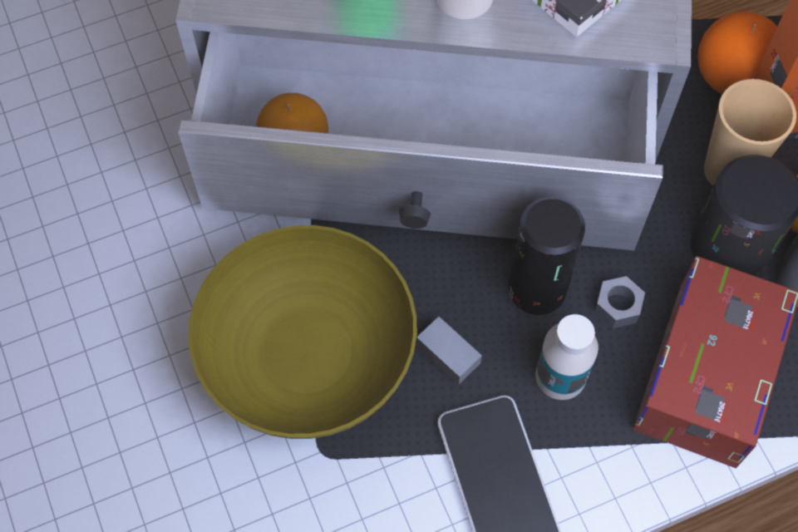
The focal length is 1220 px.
Q1. From the bottle seen at <567, 357>, how far is the nut seen at <624, 290>?
1: 8.1 cm 2: 13.6 cm
A1. 2

Q2. At what distance from the camera does the bowl seen at <302, 332> appear?
1: 231.3 cm 2: 109.7 cm
A2. 2

Q3. Which has more distance from the camera: the can seen at <545, 254> or point <577, 71>?
1: point <577, 71> 2: the can seen at <545, 254>
A3. 1

Q4. Tell me the distance from the viewpoint to the nut seen at <624, 290>.
1: 62.6 cm 2: 110.5 cm 3: 35.5 cm
A4. 2

